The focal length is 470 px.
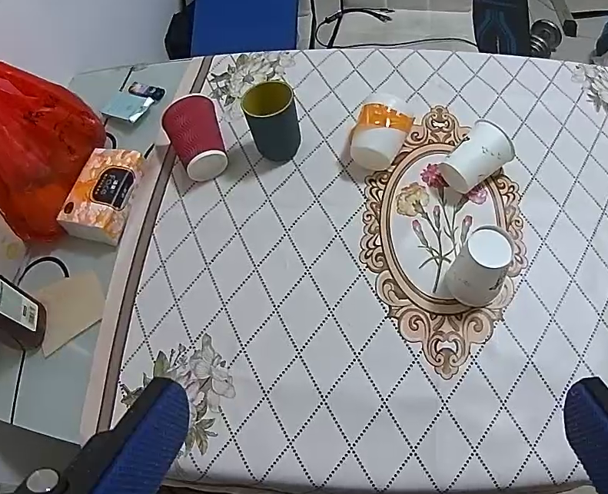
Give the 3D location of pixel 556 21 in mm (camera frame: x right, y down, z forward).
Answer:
(1146, -1066, 1806)

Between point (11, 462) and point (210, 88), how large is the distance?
761mm

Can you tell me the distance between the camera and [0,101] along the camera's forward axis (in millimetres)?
566

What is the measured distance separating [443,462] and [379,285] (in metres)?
0.225

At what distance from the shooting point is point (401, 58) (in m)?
0.752

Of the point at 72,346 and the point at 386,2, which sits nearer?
the point at 72,346

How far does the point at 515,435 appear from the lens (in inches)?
17.97

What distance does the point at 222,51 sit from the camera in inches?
46.25

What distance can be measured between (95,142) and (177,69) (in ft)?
0.740

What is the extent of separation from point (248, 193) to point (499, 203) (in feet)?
1.132

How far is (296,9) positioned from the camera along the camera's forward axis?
44.93 inches

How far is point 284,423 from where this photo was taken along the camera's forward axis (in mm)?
509

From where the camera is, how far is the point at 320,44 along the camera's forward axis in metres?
1.281

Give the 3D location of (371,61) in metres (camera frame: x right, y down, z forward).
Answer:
(0.108, -0.313, 0.755)

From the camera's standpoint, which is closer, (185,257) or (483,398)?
(483,398)

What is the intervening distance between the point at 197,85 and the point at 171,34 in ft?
2.016

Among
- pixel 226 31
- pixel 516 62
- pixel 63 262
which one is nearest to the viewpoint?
pixel 63 262

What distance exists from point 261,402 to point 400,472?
0.175 m

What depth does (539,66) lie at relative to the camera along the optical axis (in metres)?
0.711

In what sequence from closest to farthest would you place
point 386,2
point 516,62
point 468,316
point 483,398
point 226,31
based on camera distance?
point 483,398 < point 468,316 < point 516,62 < point 226,31 < point 386,2

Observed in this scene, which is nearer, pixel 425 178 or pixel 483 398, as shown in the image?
pixel 483 398

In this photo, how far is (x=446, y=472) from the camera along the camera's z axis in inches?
17.78

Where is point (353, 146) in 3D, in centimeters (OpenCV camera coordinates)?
(6.4, -13.3, 61.5)
